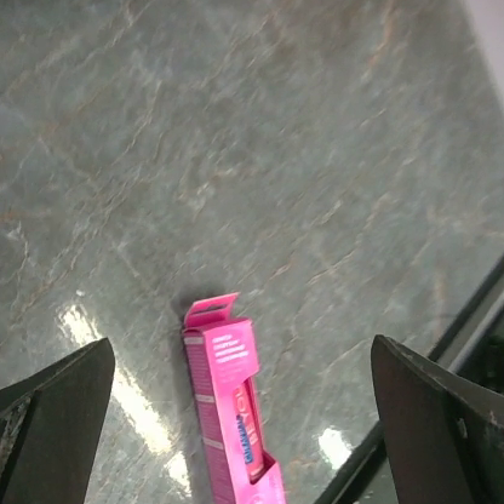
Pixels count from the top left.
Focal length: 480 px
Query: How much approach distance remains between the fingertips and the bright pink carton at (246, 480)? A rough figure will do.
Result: 0.02 m or so.
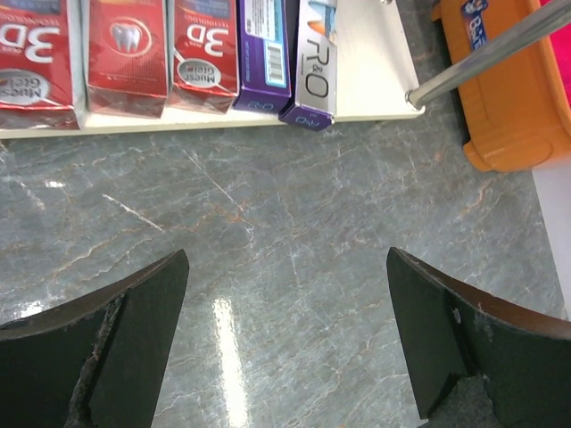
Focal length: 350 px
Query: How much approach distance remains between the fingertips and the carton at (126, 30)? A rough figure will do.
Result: 0.20 m or so.
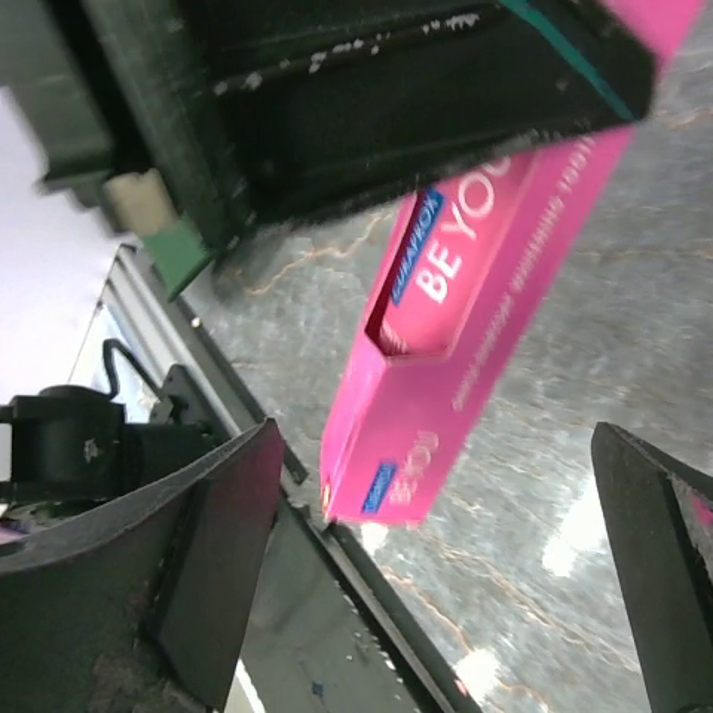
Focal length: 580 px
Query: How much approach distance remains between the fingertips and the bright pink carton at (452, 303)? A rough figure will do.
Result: 0.02 m or so.
